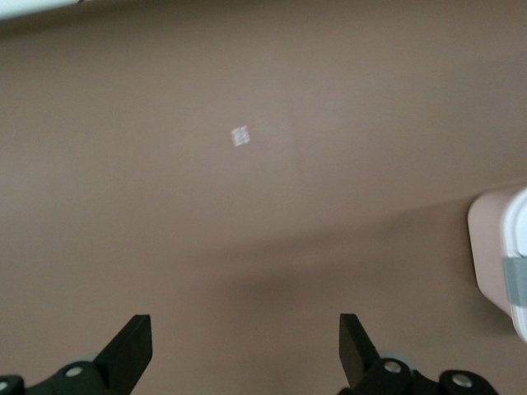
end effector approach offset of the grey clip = 24.2 centimetres
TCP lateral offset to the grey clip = Right: 33.2 centimetres
